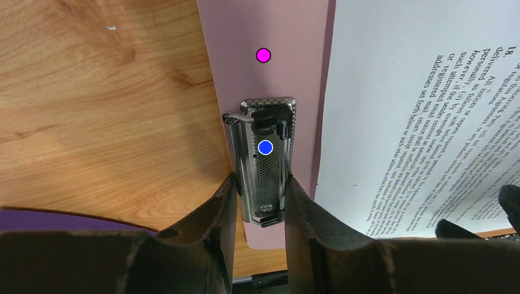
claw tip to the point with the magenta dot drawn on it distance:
0.08 m.
